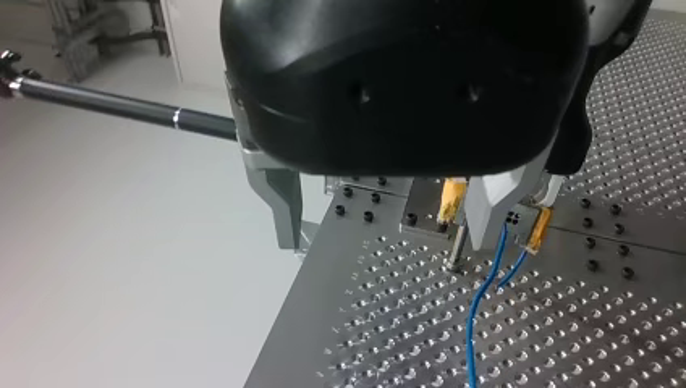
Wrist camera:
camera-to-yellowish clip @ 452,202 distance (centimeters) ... 30.7
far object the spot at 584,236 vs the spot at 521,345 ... spot at 584,236
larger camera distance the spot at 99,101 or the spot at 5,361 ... spot at 5,361
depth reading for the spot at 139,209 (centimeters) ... 153.9
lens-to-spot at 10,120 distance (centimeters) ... 184.9
